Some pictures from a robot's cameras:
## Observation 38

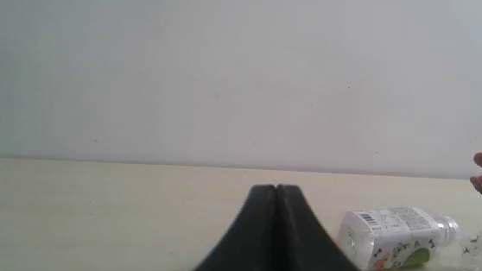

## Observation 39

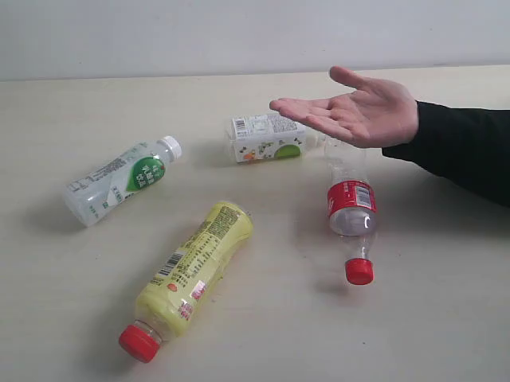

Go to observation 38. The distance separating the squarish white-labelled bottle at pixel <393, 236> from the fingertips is 43.2 centimeters.
